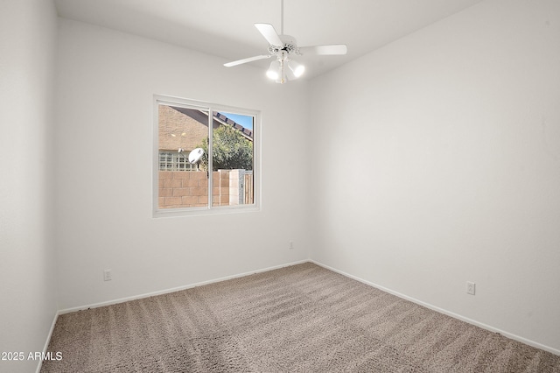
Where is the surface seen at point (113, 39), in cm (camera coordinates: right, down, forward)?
(-174, -153, 287)

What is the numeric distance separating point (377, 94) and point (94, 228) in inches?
137

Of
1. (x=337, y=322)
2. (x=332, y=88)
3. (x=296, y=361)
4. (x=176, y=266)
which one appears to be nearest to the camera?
(x=296, y=361)

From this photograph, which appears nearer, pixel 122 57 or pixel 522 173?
pixel 522 173

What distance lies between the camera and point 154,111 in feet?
10.4

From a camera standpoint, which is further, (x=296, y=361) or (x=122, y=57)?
(x=122, y=57)

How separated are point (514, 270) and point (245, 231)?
2838 millimetres

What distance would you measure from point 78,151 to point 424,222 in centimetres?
358

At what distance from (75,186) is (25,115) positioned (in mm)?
1205

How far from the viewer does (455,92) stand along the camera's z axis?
2617mm

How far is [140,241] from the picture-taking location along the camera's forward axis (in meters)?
3.04

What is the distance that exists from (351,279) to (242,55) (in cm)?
324

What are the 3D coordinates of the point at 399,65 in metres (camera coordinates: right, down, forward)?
(1.34, -1.36, 3.10)

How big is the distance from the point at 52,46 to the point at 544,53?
13.2 feet

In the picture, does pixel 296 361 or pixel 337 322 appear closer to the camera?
pixel 296 361

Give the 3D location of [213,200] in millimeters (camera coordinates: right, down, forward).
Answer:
(-879, 189, 3615)

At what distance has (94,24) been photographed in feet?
9.09

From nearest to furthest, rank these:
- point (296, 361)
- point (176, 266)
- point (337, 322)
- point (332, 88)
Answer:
1. point (296, 361)
2. point (337, 322)
3. point (176, 266)
4. point (332, 88)

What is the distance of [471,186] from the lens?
2523 millimetres

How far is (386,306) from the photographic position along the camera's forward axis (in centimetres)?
286

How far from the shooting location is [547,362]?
6.50 feet

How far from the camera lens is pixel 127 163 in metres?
2.96

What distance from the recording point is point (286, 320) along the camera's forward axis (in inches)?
102
